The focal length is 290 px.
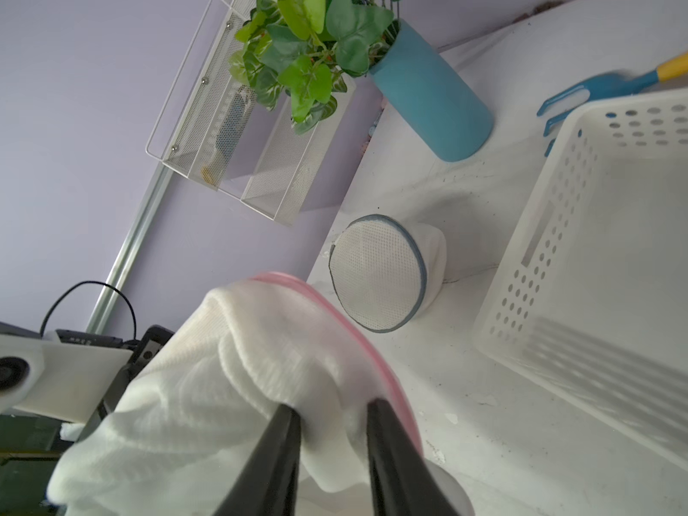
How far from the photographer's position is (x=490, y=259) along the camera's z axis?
1.338 ft

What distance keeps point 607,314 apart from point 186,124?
70.5 cm

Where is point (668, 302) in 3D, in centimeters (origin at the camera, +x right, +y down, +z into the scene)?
(28.5, 3.6, 27.0)

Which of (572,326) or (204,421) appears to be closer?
(204,421)

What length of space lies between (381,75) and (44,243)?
66.6 cm

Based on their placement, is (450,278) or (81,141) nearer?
(450,278)

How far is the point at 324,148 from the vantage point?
61.6 cm

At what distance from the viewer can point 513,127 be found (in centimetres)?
44.6

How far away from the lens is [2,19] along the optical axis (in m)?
0.424

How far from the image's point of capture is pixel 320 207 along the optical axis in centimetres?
79.1

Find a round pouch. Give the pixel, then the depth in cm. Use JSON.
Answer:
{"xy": [379, 272], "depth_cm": 40.9}

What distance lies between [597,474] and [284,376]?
0.333m

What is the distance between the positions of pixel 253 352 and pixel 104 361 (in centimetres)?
17.9

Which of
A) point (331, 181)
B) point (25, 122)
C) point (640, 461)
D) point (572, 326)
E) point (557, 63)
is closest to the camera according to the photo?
point (640, 461)

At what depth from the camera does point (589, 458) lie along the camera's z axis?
27.7 centimetres

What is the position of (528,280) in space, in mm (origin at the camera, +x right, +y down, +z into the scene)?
(197, 22, 320)

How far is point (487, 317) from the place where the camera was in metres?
0.302

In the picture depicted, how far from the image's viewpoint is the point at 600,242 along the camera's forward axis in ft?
1.045
